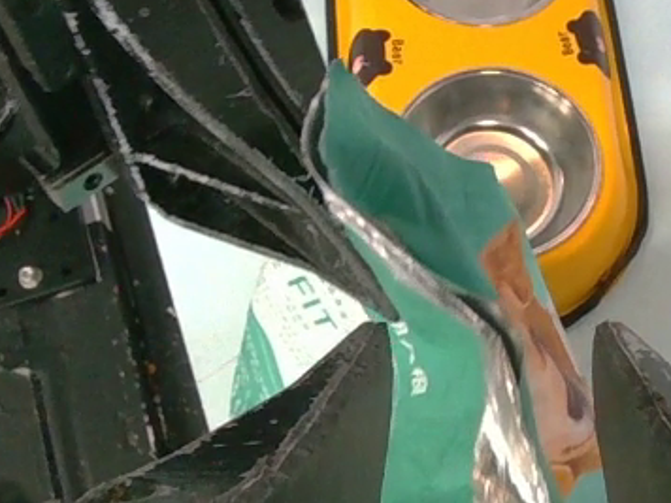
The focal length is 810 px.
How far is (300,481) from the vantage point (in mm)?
82

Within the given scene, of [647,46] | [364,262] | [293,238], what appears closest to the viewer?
[364,262]

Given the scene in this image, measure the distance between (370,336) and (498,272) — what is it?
0.10 metres

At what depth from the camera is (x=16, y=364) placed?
0.55 meters

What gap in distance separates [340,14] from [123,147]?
0.41 m

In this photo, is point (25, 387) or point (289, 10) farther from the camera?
point (25, 387)

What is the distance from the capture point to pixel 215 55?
0.626 feet

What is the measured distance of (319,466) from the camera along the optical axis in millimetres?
89

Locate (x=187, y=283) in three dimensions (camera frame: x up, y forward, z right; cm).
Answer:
(-2.1, 56.0, -9.3)

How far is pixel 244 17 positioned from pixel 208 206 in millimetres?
60

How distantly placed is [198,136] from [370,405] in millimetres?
118

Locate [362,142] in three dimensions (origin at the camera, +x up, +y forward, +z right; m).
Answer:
(0.024, 0.180, 0.007)

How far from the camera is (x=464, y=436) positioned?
19.8 centimetres

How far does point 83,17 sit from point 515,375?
12.3cm

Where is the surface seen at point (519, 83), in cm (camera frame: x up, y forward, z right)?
(11.3, 53.4, 12.4)

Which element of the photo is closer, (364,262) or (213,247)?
(364,262)

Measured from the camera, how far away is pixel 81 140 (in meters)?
0.23

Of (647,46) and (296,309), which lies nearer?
(296,309)

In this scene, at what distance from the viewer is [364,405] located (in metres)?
0.12

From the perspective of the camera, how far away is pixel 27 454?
0.53 meters

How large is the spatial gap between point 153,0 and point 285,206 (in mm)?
59

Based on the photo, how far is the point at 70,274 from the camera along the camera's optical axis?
56.0cm

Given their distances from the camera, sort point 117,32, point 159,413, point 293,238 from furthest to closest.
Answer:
1. point 159,413
2. point 293,238
3. point 117,32
